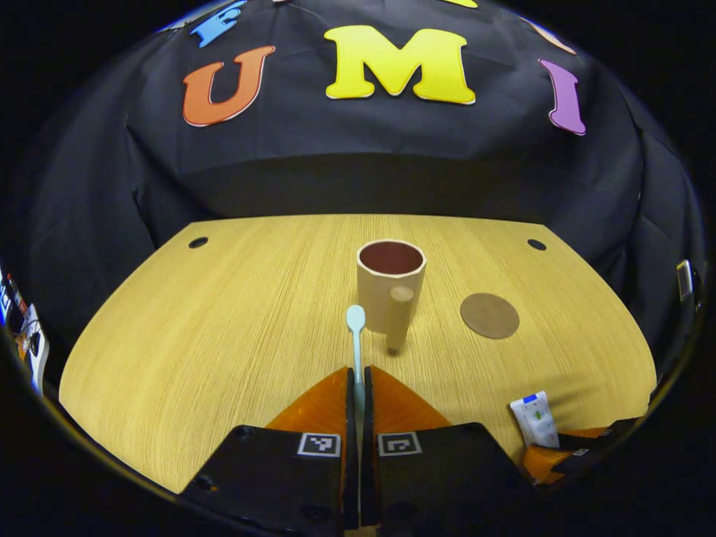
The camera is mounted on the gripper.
[request] Estimate the distance between the camera and the toothpaste near x=534, y=418. Use centimeters. Roughly is fine. Number only.
[reply] 14
[request] Estimate the camera's range to the coaster near x=489, y=315. Use centimeters. Roughly is fine. Number only.
[reply] 28
[request] Camera-to-pale green toothbrush near x=355, y=321 range? Use centimeters. Roughly is fine. Number only.
[reply] 16
[request] What's the depth of the beige handled cup near x=387, y=283 in this frame? Use centimeters. Roughly is fine. Number only.
[reply] 21
[request] Please report the distance between the lens and the surface at x=321, y=424. Use centimeters. Roughly is fine. Number only.
[reply] 8
[request] Give me the range from the camera to the surface at x=435, y=426. Use centimeters. Roughly is fine. Number only.
[reply] 7
[request] the surface at x=554, y=212 or the surface at x=559, y=321 nearer to camera
[reply] surface at x=559, y=321
[request] Depth comparison between the surface at x=417, y=344 and the surface at x=453, y=250: which is farther?
[reply] surface at x=453, y=250
